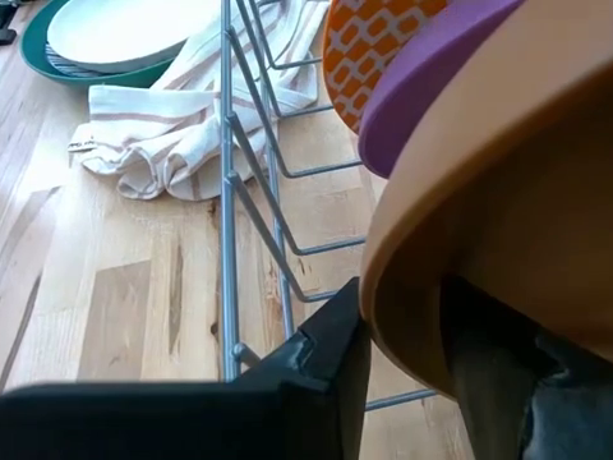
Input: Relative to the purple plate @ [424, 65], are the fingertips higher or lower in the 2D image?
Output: Lower
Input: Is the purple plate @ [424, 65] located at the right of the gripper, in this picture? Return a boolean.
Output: True
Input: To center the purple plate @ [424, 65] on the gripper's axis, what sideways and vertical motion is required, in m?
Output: 0.010 to the right; 0.059 up
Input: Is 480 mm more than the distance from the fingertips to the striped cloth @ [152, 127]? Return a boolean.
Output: True
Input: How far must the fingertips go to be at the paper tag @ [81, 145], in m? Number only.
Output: 0.423
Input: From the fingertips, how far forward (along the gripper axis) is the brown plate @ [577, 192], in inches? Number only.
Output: 0.4
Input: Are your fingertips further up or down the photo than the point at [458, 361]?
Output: Up
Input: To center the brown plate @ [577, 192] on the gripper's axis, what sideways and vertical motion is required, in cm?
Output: 4.6 to the right; 2.7 up
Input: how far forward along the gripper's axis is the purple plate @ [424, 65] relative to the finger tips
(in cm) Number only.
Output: 5.4
